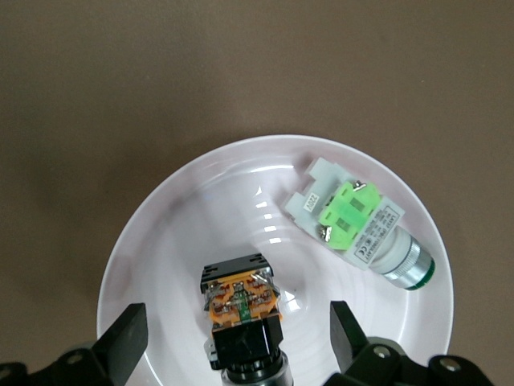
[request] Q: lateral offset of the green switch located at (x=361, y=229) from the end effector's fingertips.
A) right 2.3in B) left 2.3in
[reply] A)
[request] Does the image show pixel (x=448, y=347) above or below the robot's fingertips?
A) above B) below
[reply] B)
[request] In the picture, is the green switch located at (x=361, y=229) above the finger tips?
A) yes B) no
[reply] A)
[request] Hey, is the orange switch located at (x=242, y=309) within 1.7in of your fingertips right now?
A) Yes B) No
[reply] A)
